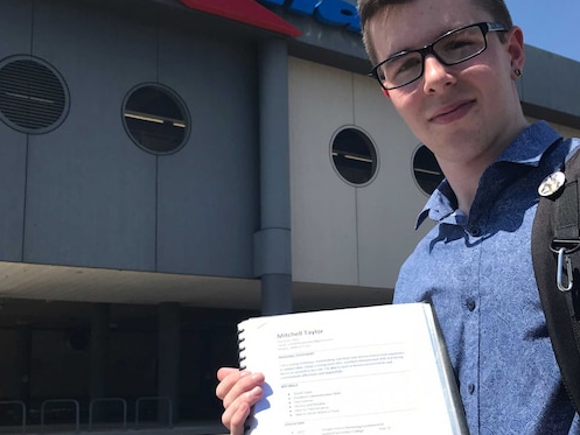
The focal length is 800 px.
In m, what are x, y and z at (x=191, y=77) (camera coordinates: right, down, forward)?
(-2.21, -3.17, 18.02)

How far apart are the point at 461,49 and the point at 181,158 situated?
637 inches

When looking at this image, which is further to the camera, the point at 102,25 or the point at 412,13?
the point at 102,25

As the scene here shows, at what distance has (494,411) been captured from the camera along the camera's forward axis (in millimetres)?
1575

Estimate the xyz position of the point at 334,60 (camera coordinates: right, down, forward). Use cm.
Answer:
(109, -386, 1943)

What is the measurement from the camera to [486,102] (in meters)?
1.74

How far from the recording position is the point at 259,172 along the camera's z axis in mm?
18625

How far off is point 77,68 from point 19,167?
2441mm

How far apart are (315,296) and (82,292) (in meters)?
6.35

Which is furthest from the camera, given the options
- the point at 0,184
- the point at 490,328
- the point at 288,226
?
the point at 288,226

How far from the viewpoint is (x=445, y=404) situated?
1.58 metres

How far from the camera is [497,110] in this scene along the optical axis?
5.74 feet

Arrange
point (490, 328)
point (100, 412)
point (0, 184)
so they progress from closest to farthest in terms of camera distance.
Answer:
1. point (490, 328)
2. point (0, 184)
3. point (100, 412)

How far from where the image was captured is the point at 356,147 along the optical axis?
20.2 meters

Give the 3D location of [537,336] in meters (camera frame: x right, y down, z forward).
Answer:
(0.46, 0.22, 1.48)

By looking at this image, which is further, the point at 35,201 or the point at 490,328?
the point at 35,201

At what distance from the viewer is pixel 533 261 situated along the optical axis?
1428mm

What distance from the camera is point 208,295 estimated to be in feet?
72.1

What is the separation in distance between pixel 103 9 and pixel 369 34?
16140 mm

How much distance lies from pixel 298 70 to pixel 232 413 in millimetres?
18158

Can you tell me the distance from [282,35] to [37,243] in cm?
716

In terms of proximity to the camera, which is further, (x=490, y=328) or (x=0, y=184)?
(x=0, y=184)

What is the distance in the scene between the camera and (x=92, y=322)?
2440 cm
